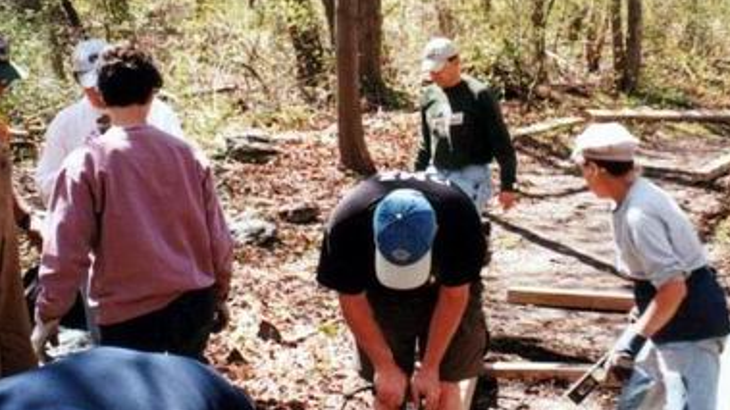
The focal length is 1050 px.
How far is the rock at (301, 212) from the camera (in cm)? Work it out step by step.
Edge pixels: (278, 217), (319, 211)
Physical span ≈ 37.5 cm
Span in pixels = √((319 - 278)² + (217 - 211)²) = 41 px
Distance = focal length · physical span / span in pixels = 1050 · 37.5 / 41 = 960.4 cm
